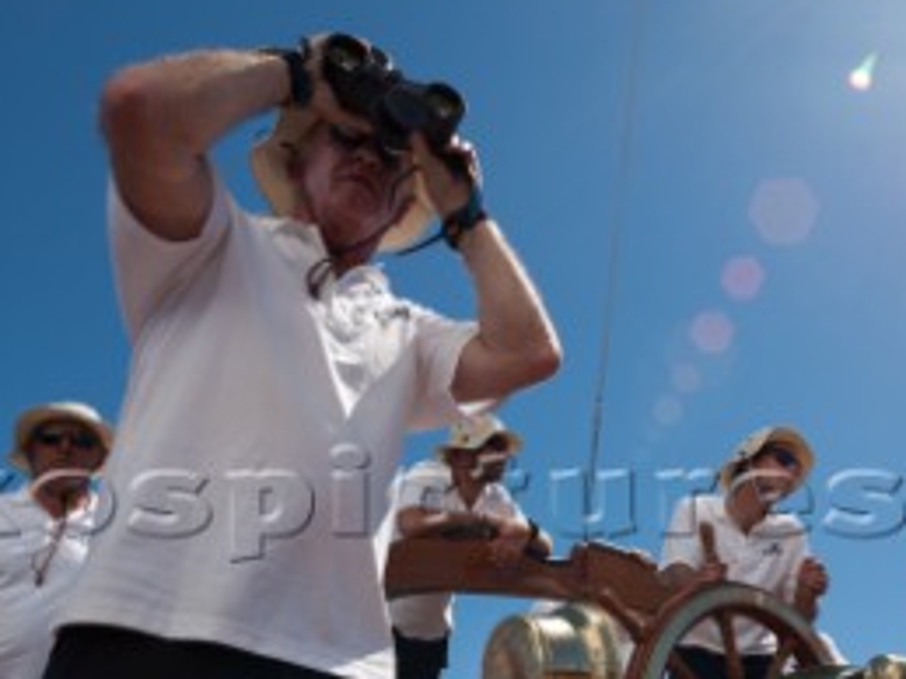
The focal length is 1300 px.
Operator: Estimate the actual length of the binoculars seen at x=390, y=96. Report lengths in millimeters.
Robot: 203 mm
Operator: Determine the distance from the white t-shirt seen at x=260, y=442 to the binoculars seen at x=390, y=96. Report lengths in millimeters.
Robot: 499 mm
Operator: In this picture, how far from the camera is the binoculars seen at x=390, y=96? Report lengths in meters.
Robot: 1.740 m
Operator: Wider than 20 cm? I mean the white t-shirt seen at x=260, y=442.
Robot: Yes
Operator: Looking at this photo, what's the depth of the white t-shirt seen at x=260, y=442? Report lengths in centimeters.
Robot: 165.9 cm
